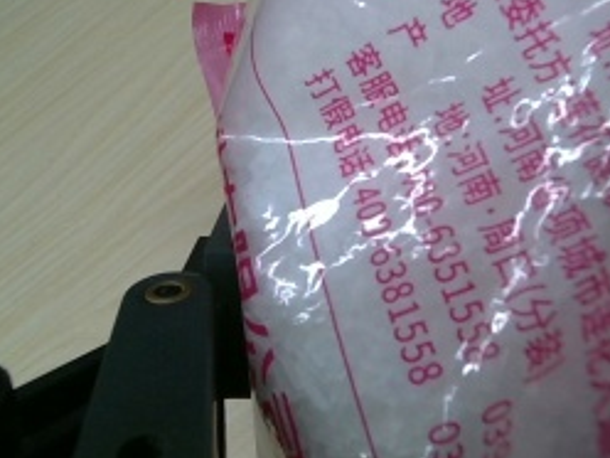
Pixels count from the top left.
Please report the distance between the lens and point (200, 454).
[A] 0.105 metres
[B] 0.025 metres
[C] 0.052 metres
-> [C]
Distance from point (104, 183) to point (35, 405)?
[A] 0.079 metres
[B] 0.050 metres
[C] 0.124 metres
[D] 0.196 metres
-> [D]
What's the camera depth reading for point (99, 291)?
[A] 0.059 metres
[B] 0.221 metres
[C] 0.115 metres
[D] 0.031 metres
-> [B]
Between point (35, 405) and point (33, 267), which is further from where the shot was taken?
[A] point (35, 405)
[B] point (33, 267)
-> [B]
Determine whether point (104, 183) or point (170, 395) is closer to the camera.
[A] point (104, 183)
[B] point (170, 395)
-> [B]
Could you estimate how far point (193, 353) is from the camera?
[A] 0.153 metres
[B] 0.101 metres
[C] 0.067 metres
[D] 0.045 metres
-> [C]
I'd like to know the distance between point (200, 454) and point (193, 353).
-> 0.017 metres.
